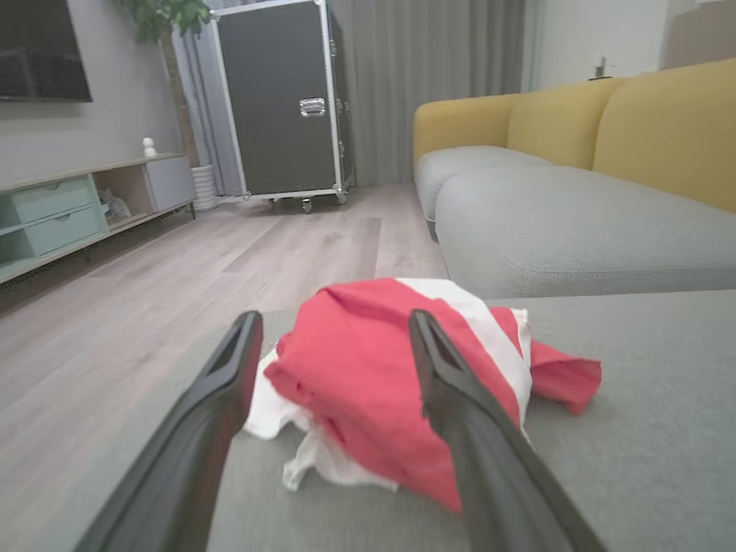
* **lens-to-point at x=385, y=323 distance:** 27 cm
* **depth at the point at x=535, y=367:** 27 cm
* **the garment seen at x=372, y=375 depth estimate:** 22 cm
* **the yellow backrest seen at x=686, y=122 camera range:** 107 cm
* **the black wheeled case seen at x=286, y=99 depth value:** 241 cm
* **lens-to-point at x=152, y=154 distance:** 256 cm
